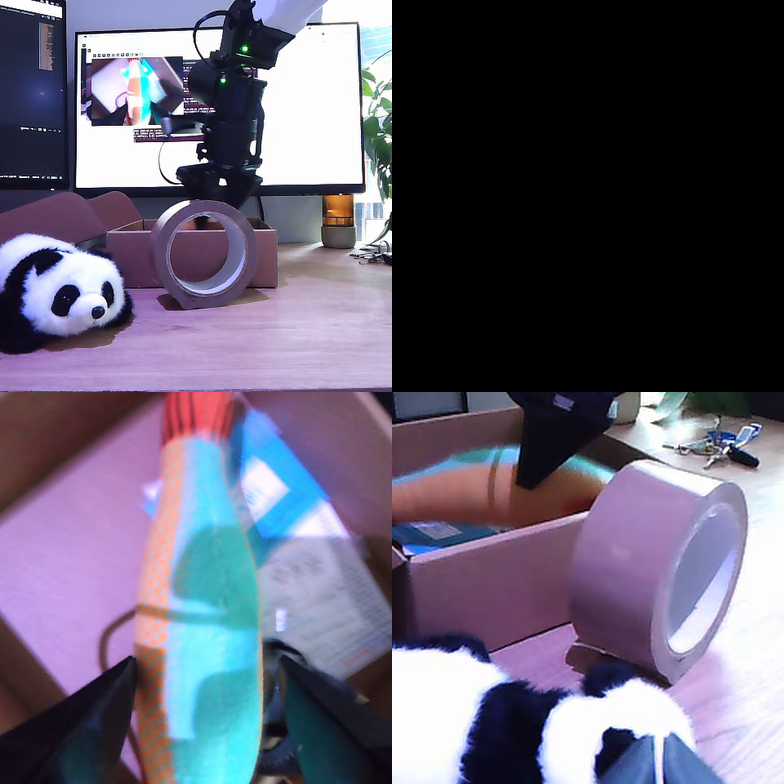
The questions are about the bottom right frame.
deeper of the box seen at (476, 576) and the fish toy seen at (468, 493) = The fish toy
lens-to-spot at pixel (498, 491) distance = 17.7 inches
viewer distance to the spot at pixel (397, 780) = 8.7 inches
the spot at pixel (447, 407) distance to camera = 29.7 inches
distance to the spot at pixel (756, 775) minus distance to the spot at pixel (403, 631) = -2.4 inches
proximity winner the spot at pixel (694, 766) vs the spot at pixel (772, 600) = The spot at pixel (694, 766)
